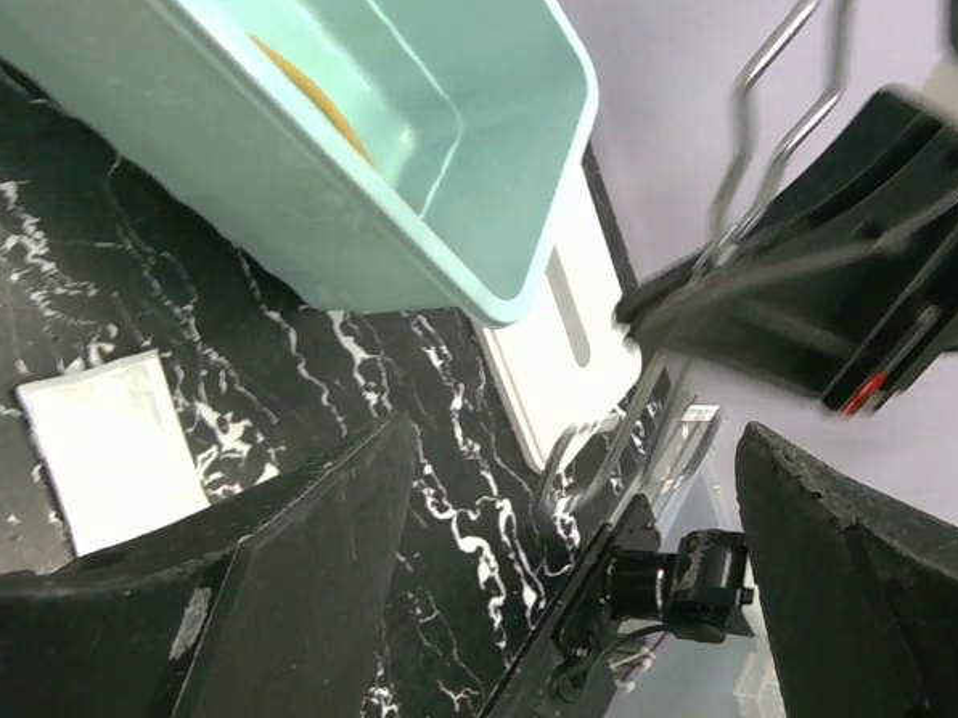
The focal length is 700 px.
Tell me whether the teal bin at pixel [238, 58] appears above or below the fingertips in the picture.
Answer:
above
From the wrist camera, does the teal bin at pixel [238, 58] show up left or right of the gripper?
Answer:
left
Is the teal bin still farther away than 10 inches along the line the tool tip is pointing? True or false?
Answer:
false
